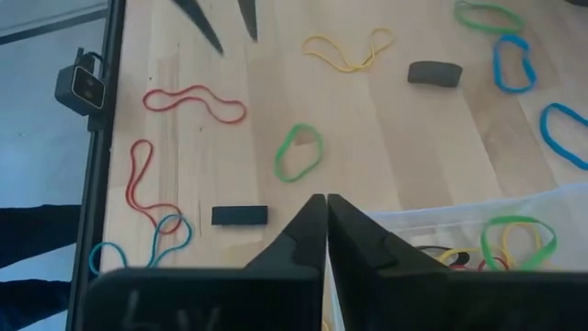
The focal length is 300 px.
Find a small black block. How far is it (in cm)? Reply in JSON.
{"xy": [230, 215], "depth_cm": 30.3}
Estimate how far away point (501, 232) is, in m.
0.27
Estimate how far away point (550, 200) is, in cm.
27.0
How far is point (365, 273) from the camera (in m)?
0.06
